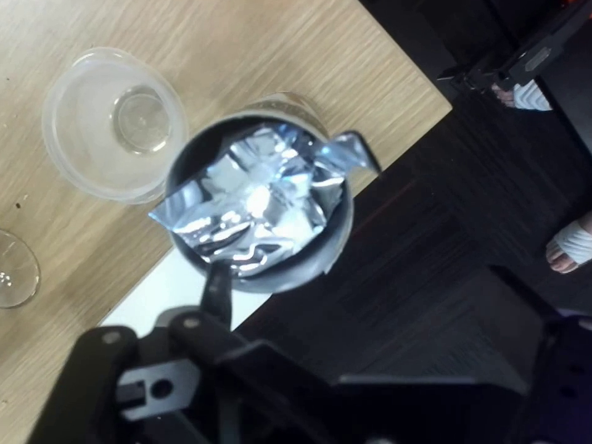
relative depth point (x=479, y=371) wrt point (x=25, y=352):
86.6 cm
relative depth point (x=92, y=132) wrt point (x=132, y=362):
23.6 cm
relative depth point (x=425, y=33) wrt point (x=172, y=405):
90.3 cm
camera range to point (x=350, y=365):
129.8 cm
